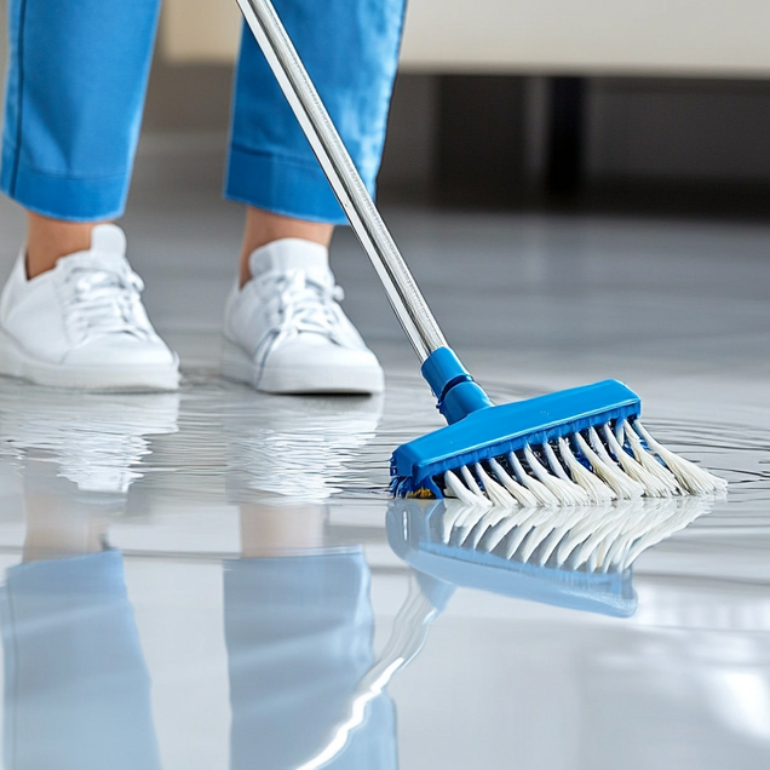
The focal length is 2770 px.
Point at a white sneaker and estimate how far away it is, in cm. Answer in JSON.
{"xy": [82, 323], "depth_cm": 215.9}
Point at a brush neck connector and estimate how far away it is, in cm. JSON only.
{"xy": [452, 386], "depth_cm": 176.9}
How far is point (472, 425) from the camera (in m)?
1.711
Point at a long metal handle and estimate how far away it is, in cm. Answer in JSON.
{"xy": [260, 15], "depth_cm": 195.7}
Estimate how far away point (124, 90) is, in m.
2.181
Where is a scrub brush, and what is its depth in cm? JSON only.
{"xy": [477, 430], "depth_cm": 170.9}
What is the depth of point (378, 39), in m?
2.206
